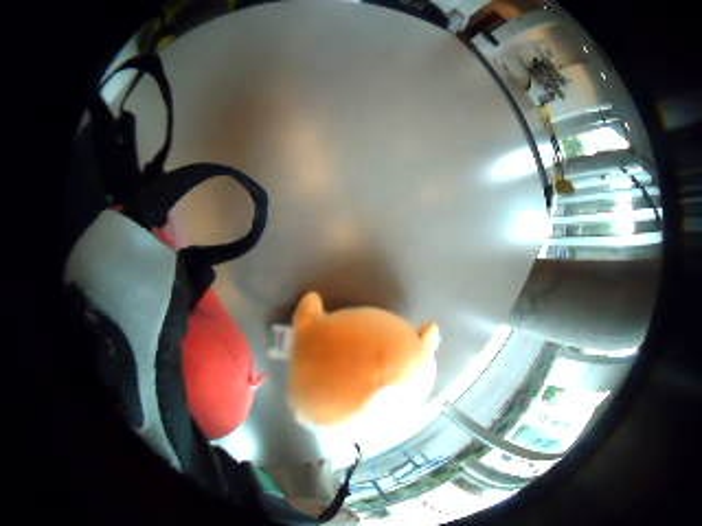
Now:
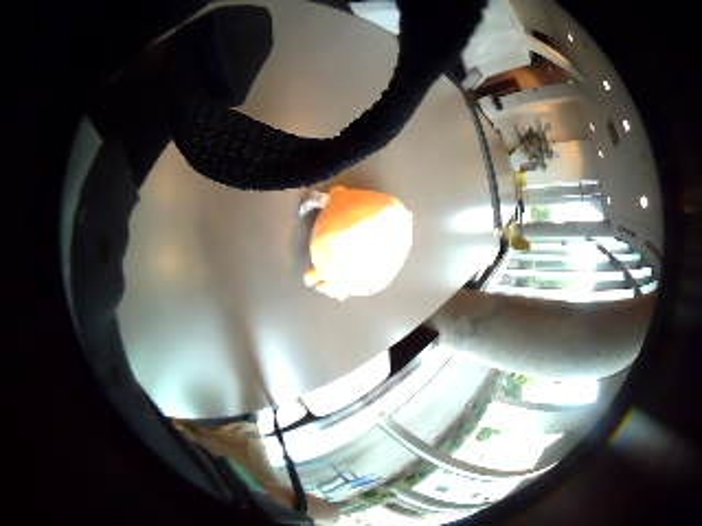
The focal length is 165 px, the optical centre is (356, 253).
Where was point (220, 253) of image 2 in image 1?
[285, 369]
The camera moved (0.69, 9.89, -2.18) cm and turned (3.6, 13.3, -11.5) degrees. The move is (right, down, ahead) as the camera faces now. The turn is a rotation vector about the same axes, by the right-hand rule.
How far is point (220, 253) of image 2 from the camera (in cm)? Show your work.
Match in image 1: (285, 369)
Lens distortion: too large to triangulate
Depth ≈ 12.1 cm
